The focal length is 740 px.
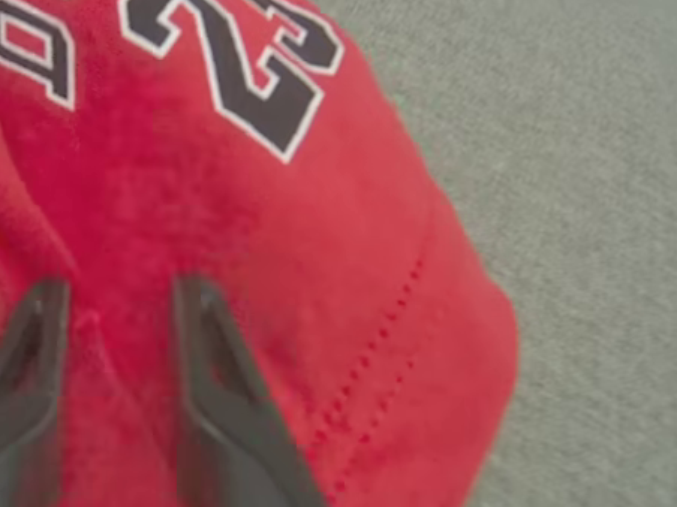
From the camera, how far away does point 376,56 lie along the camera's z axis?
6.60 inches

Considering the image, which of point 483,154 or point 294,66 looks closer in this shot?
point 294,66

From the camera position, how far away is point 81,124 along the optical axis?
9.3 cm

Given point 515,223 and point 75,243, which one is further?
point 515,223

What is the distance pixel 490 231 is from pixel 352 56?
0.05 m

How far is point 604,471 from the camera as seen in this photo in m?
0.13

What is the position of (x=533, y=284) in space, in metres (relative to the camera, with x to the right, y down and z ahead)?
(0.033, 0.005, 0.148)

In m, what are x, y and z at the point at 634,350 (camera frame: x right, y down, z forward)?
(0.049, 0.017, 0.150)

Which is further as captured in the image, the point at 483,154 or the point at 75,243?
the point at 483,154

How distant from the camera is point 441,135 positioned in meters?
0.16

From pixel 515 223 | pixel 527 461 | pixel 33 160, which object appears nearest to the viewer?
pixel 33 160

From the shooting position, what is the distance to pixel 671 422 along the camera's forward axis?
14.4cm

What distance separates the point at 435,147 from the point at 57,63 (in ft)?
0.28

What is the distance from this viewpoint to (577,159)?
177 millimetres

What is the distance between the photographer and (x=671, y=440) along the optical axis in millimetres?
142

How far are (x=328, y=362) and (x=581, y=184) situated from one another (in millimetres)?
96

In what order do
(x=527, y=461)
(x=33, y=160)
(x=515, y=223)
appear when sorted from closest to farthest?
(x=33, y=160) → (x=527, y=461) → (x=515, y=223)

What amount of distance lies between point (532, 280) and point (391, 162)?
0.05 m

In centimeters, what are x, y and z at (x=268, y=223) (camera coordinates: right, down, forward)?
(-0.9, -0.4, 9.4)

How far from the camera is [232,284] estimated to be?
3.68 inches

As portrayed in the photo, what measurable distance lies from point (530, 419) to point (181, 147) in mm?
72

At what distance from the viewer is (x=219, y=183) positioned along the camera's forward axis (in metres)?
0.09

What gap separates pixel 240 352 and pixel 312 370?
0.57 inches
